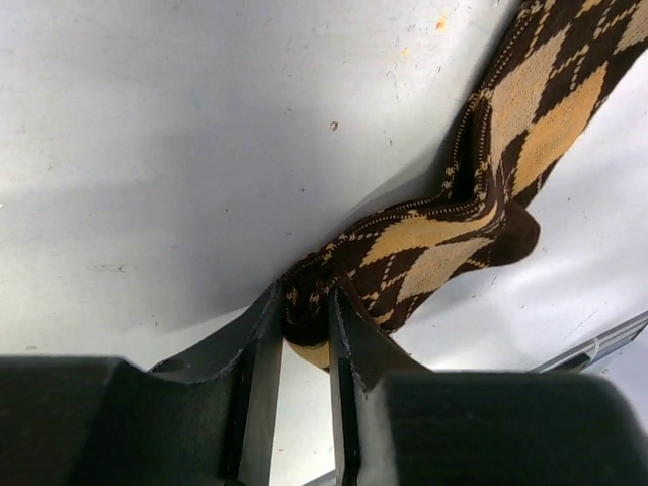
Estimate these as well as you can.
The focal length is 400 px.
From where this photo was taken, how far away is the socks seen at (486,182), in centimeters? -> Approximately 14.2cm
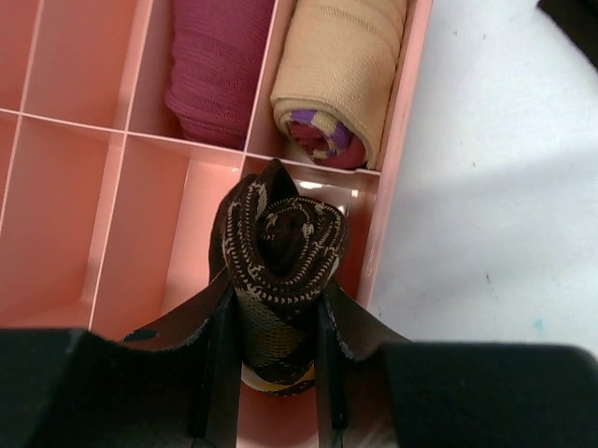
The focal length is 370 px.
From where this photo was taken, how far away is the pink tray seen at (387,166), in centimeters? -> Approximately 13.5cm
